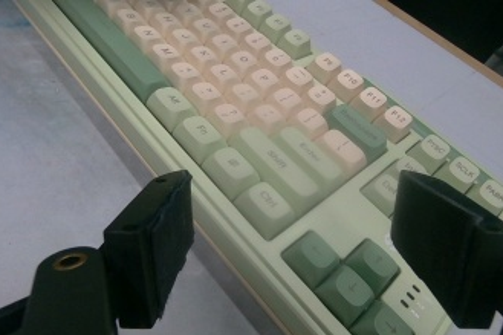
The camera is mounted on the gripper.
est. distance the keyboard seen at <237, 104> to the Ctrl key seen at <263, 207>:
6.6 centimetres
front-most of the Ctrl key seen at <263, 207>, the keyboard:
The Ctrl key
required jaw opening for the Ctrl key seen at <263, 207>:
2.2 centimetres
